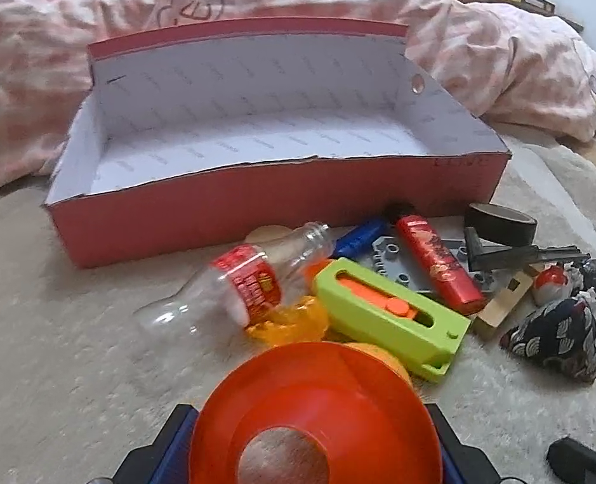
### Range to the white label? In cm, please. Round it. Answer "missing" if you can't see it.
missing

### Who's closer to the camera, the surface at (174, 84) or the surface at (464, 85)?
the surface at (174, 84)

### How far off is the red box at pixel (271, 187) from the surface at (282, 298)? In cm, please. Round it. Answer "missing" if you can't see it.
6 centimetres

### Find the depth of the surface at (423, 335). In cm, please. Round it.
15 centimetres

